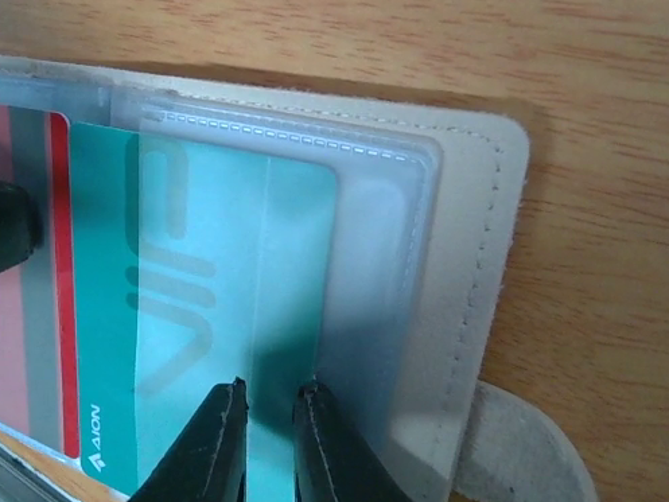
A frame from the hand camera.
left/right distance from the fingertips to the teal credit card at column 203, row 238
1.2 centimetres left

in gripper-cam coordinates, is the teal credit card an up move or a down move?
up

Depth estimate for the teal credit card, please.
9.6 centimetres

